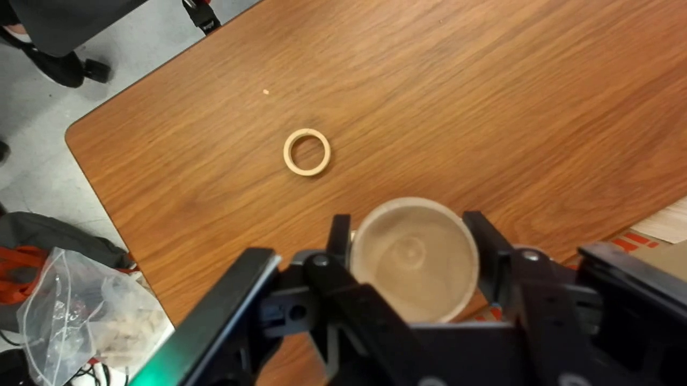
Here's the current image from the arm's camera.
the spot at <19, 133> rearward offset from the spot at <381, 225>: 929 mm
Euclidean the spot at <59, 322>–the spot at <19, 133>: 616 mm
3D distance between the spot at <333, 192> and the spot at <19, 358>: 1183 mm
